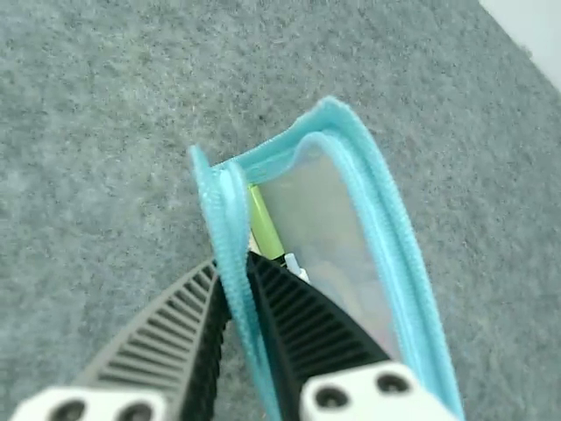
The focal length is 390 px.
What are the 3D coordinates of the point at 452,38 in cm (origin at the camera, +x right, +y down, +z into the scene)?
(12.1, -12.3, 27.5)

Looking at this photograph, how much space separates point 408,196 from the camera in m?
0.248

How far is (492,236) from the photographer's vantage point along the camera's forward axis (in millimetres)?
271

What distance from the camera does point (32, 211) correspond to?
0.171 metres

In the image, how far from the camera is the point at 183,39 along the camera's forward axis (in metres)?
0.204

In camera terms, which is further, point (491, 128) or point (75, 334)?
point (491, 128)

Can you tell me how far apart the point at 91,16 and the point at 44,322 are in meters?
0.141

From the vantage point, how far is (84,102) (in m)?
0.183

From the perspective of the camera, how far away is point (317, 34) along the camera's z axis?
0.768ft

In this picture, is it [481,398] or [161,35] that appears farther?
[481,398]

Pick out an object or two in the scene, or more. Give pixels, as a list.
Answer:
- green pen [262, 227]

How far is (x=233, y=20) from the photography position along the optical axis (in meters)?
0.215

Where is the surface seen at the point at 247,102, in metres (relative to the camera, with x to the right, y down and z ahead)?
(-0.016, -0.061, 0.214)

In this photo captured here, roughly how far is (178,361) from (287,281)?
40mm

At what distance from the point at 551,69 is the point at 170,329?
0.356 m

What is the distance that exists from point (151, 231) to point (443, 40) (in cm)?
23.1

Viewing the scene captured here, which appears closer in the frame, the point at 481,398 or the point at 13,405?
the point at 13,405

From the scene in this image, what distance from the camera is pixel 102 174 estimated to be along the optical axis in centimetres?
18.3
